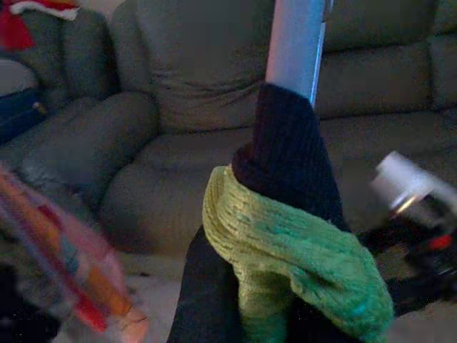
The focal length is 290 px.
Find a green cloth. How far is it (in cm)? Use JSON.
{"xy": [284, 251], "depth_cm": 5.5}
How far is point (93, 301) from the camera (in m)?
0.524
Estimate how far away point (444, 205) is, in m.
0.178
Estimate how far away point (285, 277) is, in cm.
5.8
